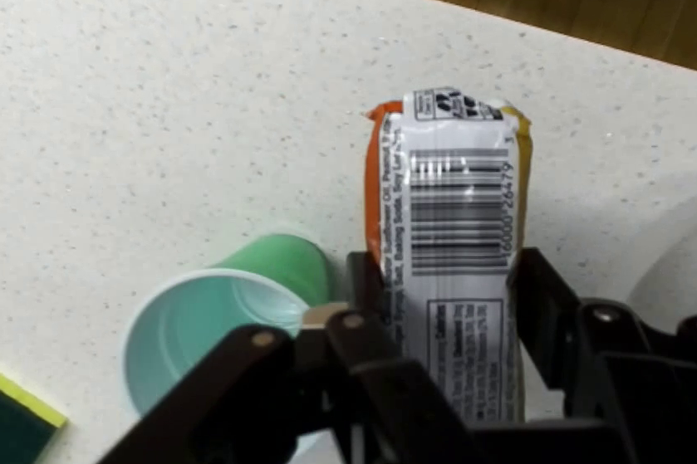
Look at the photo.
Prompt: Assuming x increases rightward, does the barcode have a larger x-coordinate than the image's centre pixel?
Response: yes

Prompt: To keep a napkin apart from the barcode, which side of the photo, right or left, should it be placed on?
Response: left

